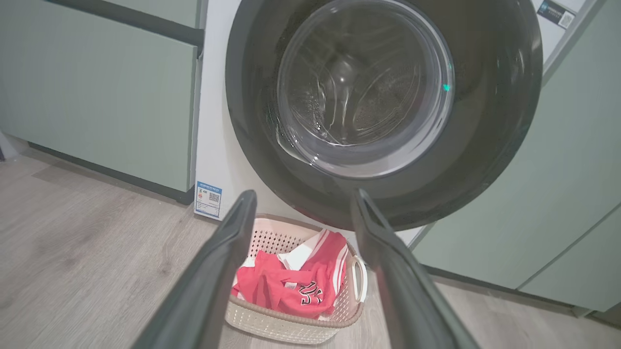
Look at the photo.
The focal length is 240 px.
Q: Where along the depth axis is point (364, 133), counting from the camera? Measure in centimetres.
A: 54.7 cm.
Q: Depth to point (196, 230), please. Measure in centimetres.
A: 70.1 cm.
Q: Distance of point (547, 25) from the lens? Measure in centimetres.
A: 37.8 cm.
